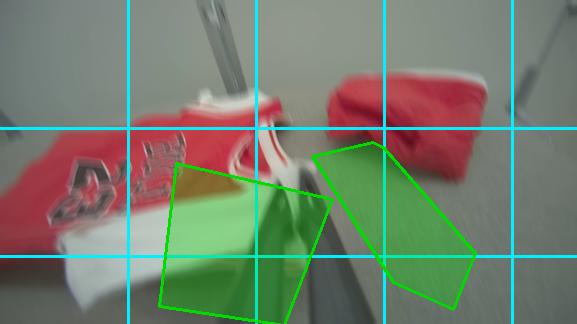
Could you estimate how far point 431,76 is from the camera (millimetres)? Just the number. 281
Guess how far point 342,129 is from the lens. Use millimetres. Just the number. 240
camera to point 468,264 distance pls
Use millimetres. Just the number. 158
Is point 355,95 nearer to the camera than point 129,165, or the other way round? point 355,95
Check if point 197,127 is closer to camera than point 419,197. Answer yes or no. No
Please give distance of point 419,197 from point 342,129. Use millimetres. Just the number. 98
